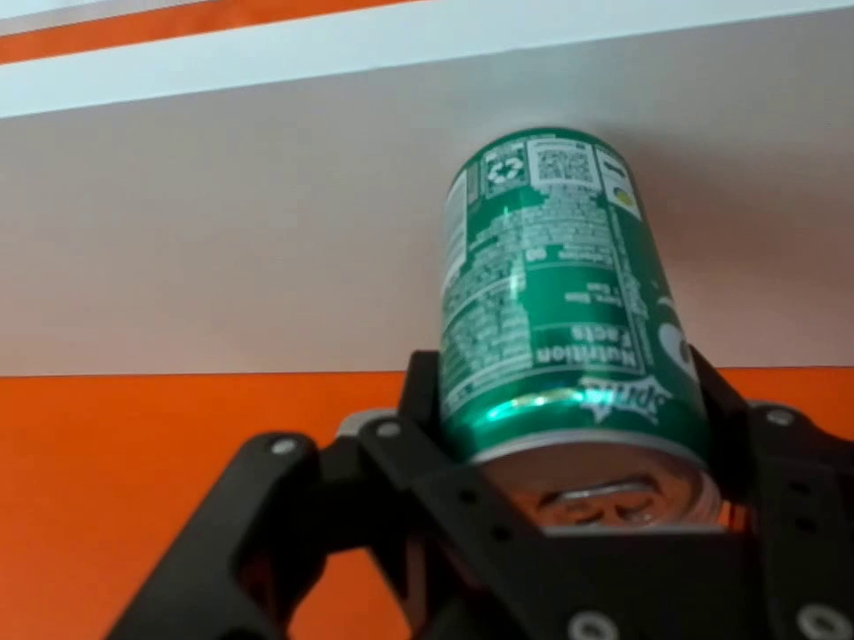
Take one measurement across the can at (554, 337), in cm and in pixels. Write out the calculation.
Real size ≈ 5.2 cm
Edges: (439, 356), (679, 318)
Size in the image = √((679 - 439)² + (356 - 318)²) = 243 px
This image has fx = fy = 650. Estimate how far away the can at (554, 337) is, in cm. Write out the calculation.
Depth = focal length × real size / size in the image = 650 × 5.2 / 243 = 13.9 cm
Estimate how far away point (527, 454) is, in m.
0.12
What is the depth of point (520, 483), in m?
0.12
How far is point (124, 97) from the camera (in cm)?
19.5
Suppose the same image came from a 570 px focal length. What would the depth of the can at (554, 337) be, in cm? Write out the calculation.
Depth = focal length × real size / size in the image = 570 × 5.2 / 243 = 12.2 cm
